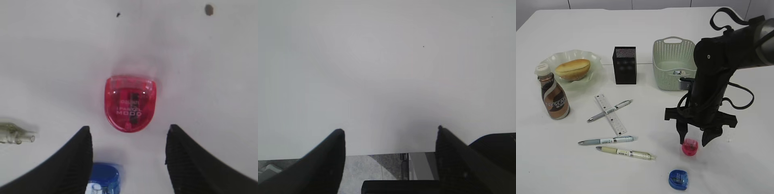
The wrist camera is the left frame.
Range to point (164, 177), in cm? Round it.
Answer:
19 centimetres
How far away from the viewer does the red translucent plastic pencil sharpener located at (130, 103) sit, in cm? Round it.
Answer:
14 centimetres
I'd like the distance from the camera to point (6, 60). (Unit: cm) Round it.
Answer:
15 centimetres
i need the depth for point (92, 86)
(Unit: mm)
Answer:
153 millimetres
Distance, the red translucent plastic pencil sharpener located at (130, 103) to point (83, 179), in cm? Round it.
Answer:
6 centimetres
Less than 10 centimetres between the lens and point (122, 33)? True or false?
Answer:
False
